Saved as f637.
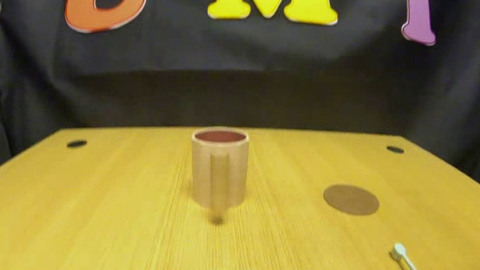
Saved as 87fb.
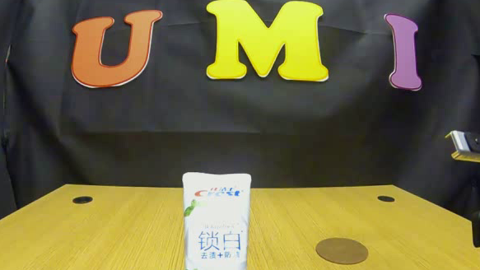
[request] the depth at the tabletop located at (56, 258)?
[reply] 27.9 centimeters
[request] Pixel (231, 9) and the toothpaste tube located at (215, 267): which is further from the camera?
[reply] Pixel (231, 9)
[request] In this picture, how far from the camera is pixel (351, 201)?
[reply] 61.4 centimeters
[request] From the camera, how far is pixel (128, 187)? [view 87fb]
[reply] 69.3 centimeters
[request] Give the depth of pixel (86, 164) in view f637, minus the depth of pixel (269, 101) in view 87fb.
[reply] -28.6 centimeters
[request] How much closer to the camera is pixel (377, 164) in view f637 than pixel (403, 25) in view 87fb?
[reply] 20.1 centimeters
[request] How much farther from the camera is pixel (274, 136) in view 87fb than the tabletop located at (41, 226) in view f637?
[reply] 49.8 centimeters
